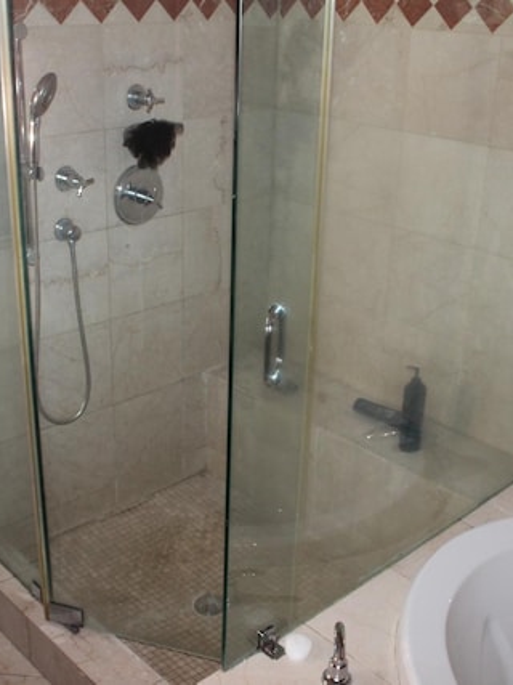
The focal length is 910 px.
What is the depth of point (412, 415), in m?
2.201
